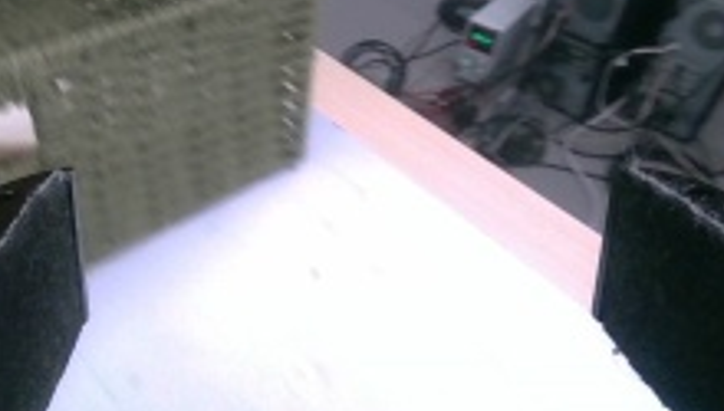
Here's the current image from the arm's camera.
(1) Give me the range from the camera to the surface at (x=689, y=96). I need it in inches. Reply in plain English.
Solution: The range from the camera to the surface at (x=689, y=96) is 61.8 in.
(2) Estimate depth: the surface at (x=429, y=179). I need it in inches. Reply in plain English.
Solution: The z-distance from the camera to the surface at (x=429, y=179) is 17.6 in.
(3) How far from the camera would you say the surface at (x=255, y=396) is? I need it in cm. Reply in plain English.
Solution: The z-distance from the camera to the surface at (x=255, y=396) is 30.2 cm.
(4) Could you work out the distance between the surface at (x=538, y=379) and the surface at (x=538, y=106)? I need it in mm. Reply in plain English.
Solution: Between the surface at (x=538, y=379) and the surface at (x=538, y=106), the distance is 1413 mm.
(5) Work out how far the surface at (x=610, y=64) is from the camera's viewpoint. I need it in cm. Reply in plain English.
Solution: The surface at (x=610, y=64) appears at a camera distance of 154.7 cm.
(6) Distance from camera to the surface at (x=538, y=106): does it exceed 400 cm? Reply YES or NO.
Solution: NO
